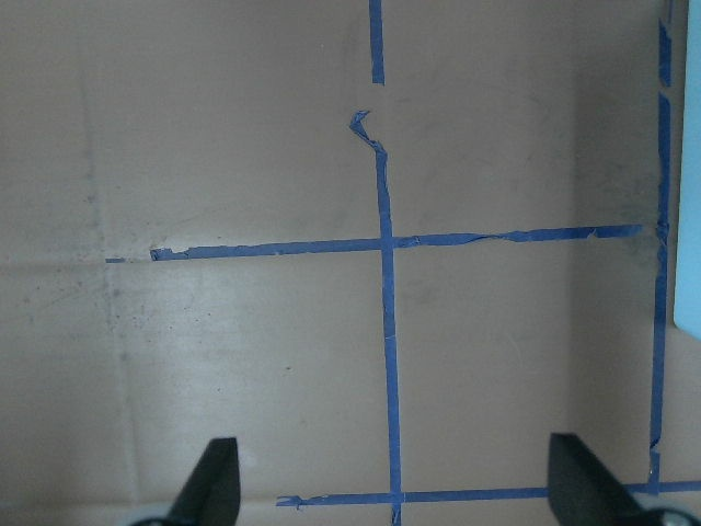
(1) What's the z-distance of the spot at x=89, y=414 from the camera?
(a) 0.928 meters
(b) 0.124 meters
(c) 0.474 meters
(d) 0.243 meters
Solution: c
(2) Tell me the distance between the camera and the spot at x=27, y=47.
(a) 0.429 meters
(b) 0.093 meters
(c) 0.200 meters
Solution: a
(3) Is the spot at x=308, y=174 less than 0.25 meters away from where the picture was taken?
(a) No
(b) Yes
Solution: a
